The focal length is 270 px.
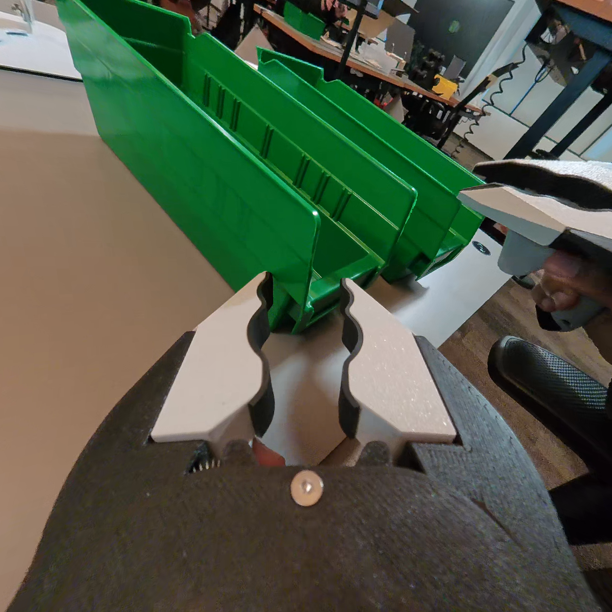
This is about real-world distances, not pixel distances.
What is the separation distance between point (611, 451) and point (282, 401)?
0.778ft

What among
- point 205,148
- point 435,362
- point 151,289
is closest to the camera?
point 435,362

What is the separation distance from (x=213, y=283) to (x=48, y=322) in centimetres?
9.2

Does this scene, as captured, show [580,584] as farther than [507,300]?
No

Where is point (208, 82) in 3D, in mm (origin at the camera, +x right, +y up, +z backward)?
(-90, 208, -252)

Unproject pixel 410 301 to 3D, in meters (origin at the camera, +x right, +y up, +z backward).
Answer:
(0.109, 0.004, -0.274)

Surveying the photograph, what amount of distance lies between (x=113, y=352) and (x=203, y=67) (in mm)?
268

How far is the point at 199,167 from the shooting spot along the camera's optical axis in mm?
160

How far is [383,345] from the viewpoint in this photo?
0.09m

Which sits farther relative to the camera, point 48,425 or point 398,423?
point 48,425

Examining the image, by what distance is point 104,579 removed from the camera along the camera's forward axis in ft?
0.13

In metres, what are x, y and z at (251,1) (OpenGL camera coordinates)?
(-0.628, 3.607, -3.191)

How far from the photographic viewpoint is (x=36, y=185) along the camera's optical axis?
201 mm

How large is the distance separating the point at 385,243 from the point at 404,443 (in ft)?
0.52

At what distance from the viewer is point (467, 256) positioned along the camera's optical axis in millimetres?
394

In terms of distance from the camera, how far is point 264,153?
0.788ft

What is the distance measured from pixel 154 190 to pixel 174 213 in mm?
32

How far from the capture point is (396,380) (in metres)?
0.08

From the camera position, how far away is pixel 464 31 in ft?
14.32

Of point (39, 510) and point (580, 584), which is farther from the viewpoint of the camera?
point (39, 510)

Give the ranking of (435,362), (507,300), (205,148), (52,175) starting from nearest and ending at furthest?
(435,362) < (205,148) < (52,175) < (507,300)

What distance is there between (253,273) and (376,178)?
0.11m

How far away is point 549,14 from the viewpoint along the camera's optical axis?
1.12 meters
